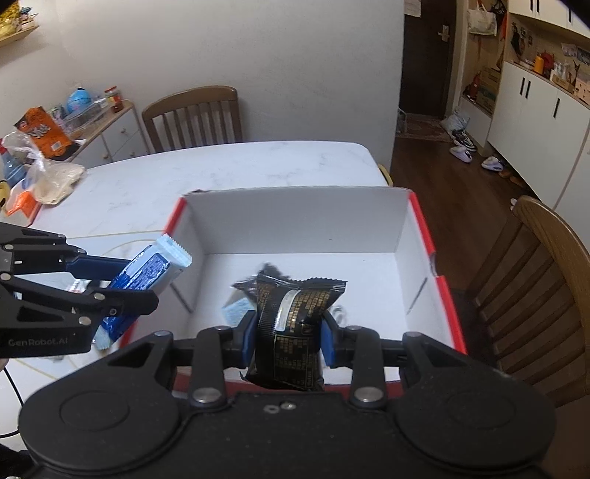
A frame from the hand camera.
Between the black snack packet at (295, 316) and the white marble table at (221, 165), the more distant from the lens is the white marble table.
Checking the point at (139, 131) against the open red-rimmed box at (295, 224), the farther from the camera turns out to be the point at (139, 131).
The distance from the camera to the point at (479, 320) is 62 centimetres.
How much farther the point at (274, 229) is than the point at (423, 256) from the camera: 11 centimetres.
The point at (259, 96) has a depth from the camera of 112 centimetres.
The distance from the camera to the point at (414, 371) is 7 centimetres.
